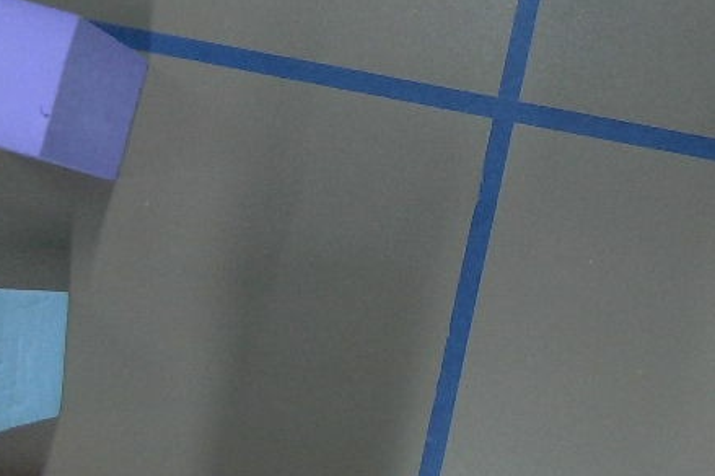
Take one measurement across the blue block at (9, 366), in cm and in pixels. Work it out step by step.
Actual size ≈ 6.0 cm
Endpoints: (9, 290), (9, 427)
Apparent size = 427 − 290 = 137 px
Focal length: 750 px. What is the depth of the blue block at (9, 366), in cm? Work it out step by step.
Distance from the camera = focal length × actual size / apparent size = 750 × 6.0 / 137 = 32.8 cm
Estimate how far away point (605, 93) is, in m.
0.356
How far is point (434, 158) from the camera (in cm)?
35.9
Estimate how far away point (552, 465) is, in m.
0.355
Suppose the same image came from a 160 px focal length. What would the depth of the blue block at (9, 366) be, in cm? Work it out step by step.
Distance from the camera = focal length × actual size / apparent size = 160 × 6.0 / 137 = 7.0 cm
